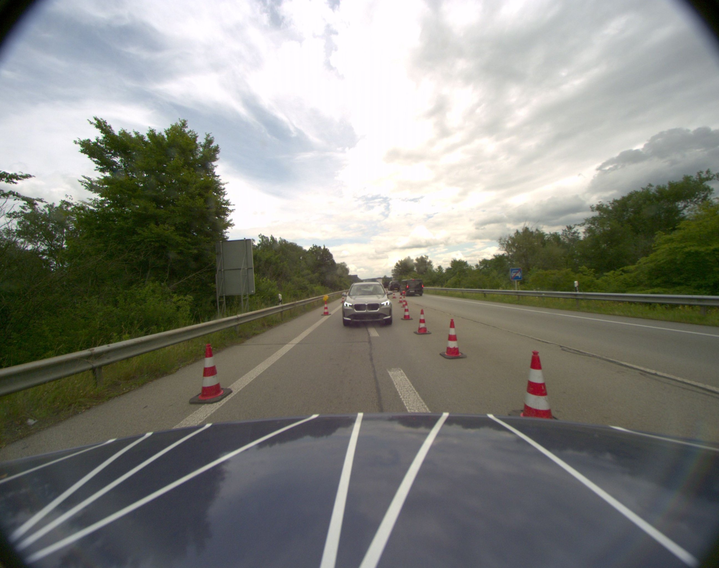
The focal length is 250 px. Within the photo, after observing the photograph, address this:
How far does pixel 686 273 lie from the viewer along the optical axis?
40.4ft

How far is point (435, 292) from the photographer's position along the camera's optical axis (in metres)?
35.6

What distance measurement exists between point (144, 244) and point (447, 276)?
57.9m

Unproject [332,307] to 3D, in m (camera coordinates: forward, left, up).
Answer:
(18.53, 2.08, -1.54)

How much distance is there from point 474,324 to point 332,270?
37.8 m

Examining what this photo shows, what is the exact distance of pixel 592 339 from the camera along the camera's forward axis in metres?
6.59

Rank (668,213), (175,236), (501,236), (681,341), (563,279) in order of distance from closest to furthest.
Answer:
(681,341)
(175,236)
(563,279)
(501,236)
(668,213)

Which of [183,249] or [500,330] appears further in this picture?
[183,249]

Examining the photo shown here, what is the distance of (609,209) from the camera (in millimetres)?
57084

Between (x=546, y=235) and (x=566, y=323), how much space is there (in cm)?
6218

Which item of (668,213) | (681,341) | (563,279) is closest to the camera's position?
(681,341)

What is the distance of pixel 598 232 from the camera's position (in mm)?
47996

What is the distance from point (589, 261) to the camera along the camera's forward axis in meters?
47.3

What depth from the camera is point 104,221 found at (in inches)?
363

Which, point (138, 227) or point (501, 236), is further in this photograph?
point (501, 236)

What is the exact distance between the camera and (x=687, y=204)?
1885 inches

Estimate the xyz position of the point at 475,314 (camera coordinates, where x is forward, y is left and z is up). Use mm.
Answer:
(12206, -5558, -1339)

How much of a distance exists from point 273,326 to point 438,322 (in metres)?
6.87

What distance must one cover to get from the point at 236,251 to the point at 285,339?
17.5ft

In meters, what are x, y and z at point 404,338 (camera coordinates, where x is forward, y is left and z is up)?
(7.55, -1.29, -1.54)

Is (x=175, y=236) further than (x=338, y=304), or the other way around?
(x=338, y=304)

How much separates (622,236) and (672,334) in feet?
184

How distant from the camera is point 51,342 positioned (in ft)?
17.4
